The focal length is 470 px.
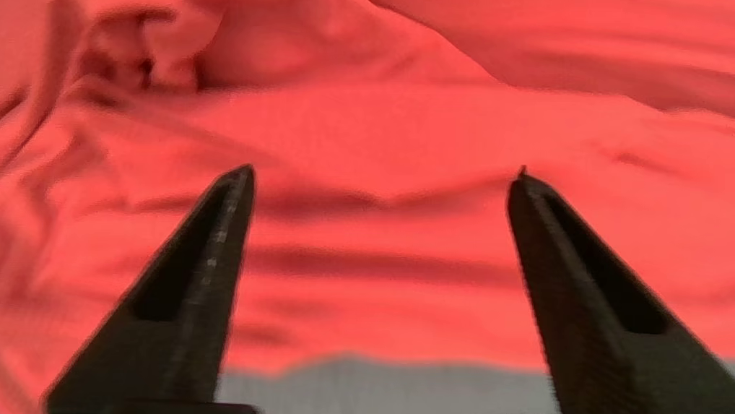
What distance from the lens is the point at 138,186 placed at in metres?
0.15

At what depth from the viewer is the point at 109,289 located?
0.519 ft

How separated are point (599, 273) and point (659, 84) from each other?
149 mm

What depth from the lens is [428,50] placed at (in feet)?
0.55

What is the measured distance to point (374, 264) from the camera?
0.576 ft

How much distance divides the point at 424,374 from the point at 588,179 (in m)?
0.11

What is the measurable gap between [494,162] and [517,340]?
0.08 meters

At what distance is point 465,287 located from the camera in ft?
0.61

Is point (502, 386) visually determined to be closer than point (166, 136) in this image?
No

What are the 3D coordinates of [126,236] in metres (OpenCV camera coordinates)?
(-0.082, 0.010, 0.155)

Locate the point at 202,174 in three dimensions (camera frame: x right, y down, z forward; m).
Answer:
(-0.057, -0.011, 0.159)

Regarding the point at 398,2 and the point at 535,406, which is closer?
the point at 398,2

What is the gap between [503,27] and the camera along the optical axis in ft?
0.57

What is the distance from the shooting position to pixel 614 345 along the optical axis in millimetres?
78

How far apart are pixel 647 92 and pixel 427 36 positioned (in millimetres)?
104

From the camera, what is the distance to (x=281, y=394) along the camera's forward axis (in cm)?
20.0

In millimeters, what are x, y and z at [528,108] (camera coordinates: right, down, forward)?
(63, -39, 186)

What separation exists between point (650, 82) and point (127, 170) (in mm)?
208

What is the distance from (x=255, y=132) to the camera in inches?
6.30

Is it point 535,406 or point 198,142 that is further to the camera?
point 535,406

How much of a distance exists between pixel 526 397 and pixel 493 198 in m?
0.10
